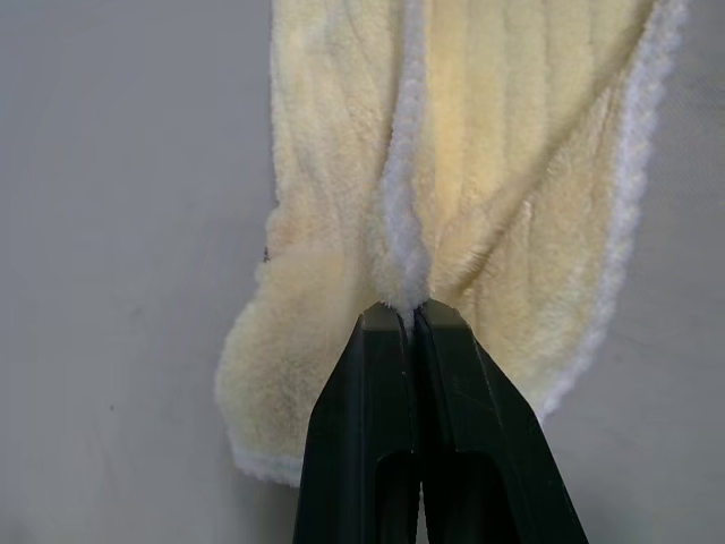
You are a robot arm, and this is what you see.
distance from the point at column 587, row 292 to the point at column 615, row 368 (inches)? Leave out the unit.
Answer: 0.9
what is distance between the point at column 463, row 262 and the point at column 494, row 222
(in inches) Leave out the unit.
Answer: 0.5
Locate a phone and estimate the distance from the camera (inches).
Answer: no phone in this image
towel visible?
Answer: yes
